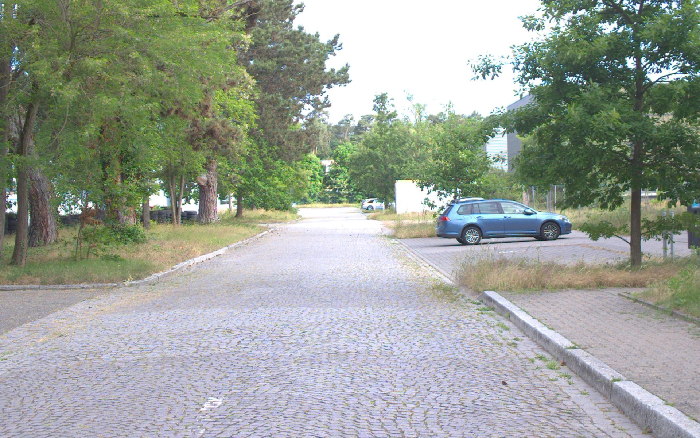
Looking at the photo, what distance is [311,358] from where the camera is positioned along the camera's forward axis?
12.1m

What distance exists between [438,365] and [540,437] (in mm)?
3468

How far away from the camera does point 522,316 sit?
15.7 metres

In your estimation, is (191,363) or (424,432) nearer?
(424,432)

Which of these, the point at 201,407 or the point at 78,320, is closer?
the point at 201,407

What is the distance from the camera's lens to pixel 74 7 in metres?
21.6

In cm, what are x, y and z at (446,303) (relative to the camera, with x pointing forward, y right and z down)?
(1857, 148, 131)

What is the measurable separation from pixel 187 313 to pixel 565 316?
5.20 m

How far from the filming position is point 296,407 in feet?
30.5

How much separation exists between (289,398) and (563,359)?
12.5 ft

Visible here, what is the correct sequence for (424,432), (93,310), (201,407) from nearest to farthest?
(424,432), (201,407), (93,310)

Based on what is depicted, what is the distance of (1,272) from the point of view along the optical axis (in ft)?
78.6

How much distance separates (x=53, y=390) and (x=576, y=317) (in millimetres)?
6908

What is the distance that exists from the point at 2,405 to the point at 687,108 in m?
12.6

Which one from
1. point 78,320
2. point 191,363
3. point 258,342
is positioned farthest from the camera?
point 78,320

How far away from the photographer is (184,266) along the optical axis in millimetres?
29641

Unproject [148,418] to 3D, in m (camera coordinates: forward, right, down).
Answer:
(8.92, -1.42, 1.45)

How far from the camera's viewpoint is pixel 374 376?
10953 mm

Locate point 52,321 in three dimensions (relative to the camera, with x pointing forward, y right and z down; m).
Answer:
(17.41, -4.12, 1.47)

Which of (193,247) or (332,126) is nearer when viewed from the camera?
(193,247)

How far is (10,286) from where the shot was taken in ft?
76.5

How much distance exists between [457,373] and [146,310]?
314 inches

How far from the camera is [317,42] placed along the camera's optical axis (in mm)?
56192
